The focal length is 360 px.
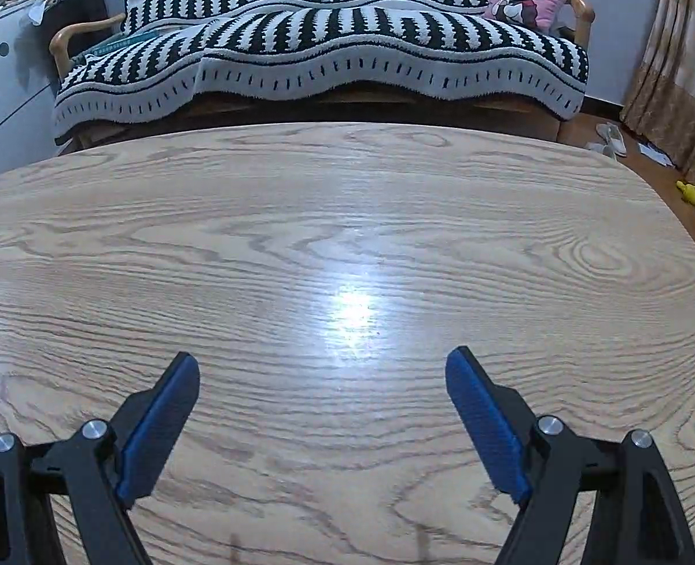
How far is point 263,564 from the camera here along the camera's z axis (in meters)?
0.14

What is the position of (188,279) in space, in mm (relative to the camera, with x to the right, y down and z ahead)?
(-121, -1, 253)

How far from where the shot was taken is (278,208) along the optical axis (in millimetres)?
300

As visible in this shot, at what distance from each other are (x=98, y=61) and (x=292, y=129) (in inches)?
36.42

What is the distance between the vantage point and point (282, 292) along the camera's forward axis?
0.800 ft

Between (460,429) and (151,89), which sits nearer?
(460,429)

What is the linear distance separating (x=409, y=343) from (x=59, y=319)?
0.28 metres

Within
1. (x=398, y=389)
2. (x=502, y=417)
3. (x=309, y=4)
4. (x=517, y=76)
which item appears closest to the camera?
(x=502, y=417)

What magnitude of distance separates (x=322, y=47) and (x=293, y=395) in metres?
0.81

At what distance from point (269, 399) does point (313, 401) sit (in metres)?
0.03

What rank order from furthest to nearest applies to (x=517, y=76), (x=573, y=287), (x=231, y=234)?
1. (x=517, y=76)
2. (x=231, y=234)
3. (x=573, y=287)

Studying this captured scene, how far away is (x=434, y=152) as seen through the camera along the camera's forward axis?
0.35 metres

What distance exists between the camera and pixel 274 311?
234 mm

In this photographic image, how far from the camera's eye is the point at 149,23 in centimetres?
95.8

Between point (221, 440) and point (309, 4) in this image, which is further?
point (309, 4)

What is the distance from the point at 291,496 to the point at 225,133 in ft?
1.31

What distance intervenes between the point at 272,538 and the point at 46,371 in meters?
0.21

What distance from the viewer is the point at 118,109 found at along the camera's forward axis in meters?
0.78

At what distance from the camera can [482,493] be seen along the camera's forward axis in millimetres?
157

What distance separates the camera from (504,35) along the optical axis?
2.291ft

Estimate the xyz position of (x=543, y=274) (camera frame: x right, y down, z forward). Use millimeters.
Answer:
(155, -4, 249)

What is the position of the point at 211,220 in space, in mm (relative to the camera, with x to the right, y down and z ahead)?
(-120, -54, 294)
